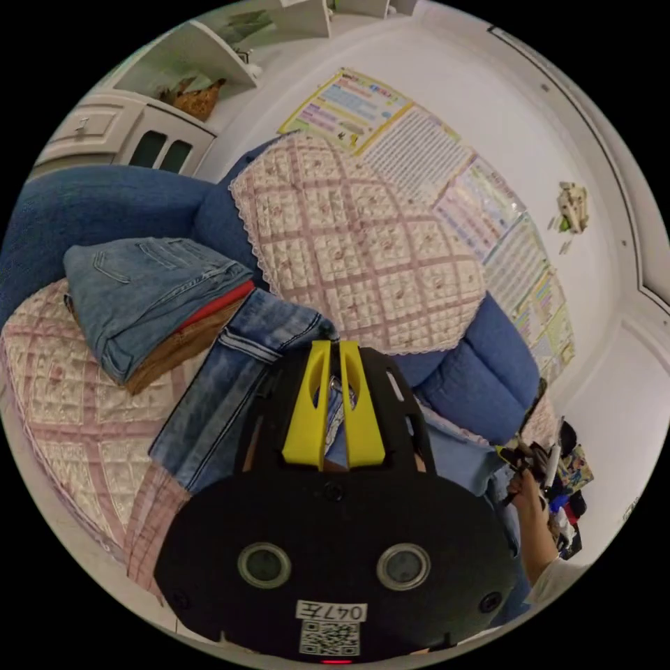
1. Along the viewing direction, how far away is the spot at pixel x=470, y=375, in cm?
70
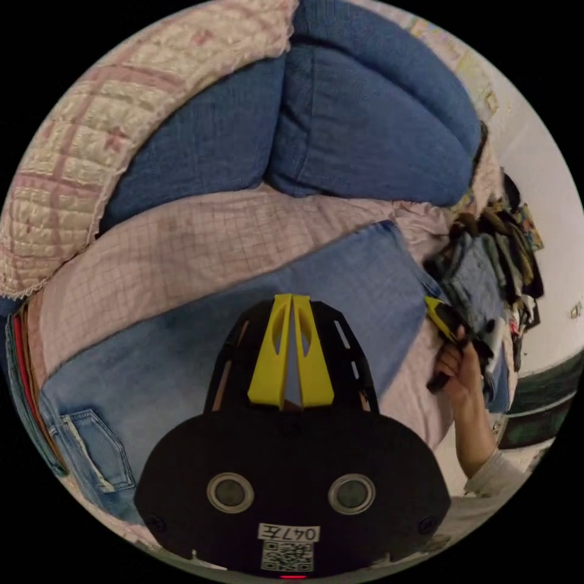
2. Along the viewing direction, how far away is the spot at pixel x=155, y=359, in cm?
15
